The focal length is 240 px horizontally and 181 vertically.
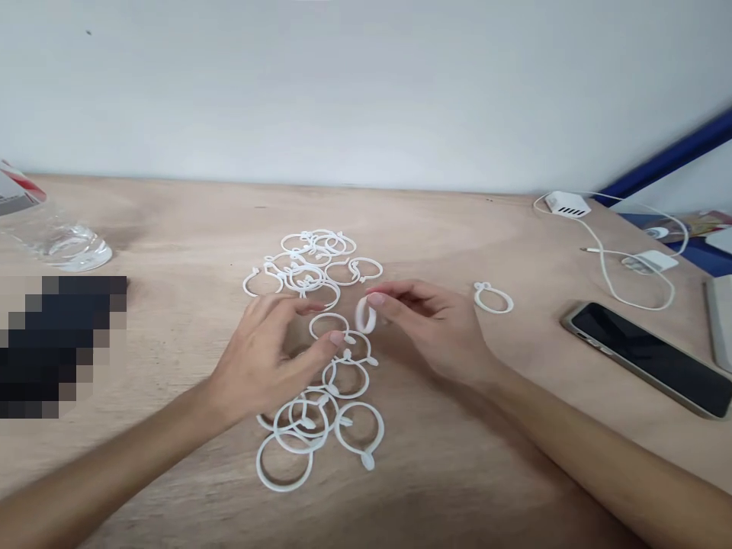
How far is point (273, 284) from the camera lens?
0.281 meters

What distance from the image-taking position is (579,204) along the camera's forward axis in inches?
22.31

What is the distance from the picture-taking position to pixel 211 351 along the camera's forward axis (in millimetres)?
206

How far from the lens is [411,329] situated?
0.636 feet

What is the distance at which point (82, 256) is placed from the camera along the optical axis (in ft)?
0.688

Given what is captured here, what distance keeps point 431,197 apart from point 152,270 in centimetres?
49.8

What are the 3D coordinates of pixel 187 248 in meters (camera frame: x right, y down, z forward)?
(-0.239, -0.046, 0.273)

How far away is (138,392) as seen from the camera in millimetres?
166

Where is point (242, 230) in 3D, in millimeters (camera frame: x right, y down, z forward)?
(-183, -86, 317)

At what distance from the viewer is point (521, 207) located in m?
0.547

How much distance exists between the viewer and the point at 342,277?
0.322 metres

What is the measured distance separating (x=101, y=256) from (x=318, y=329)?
0.288m

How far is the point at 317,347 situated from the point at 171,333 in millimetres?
165

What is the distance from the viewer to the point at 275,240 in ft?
1.062

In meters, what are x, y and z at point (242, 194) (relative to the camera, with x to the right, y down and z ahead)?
(-0.211, -0.182, 0.366)

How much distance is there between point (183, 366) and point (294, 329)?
4.46 inches
